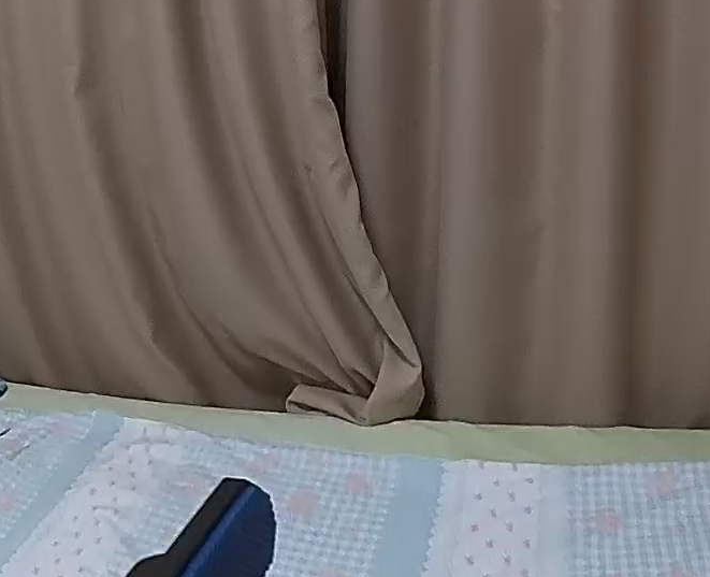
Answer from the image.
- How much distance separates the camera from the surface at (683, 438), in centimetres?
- That's 92 centimetres.
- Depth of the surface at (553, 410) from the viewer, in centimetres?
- About 107 centimetres.
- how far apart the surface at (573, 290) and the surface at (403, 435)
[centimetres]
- Somewhere around 35 centimetres.
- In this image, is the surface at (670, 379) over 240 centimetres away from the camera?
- no
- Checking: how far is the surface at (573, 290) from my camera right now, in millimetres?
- It's about 978 millimetres away.
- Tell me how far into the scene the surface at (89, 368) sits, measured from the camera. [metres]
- It's about 1.32 metres away.
